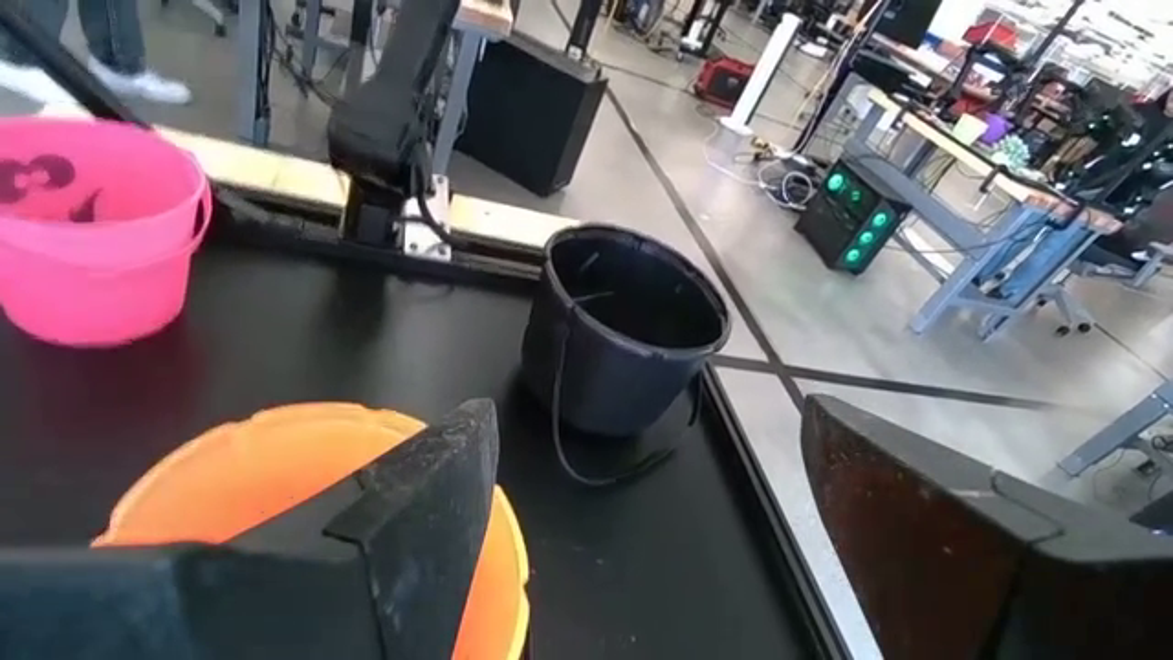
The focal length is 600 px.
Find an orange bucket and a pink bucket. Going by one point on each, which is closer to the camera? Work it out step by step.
Orange bucket: pixel (263, 461), depth: about 29.4 cm
Pink bucket: pixel (96, 257), depth: about 38.0 cm
Compare the depths: 29.4 < 38.0
Answer: orange bucket
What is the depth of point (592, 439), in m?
0.54
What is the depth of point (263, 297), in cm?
53.3
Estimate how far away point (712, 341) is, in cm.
51.8
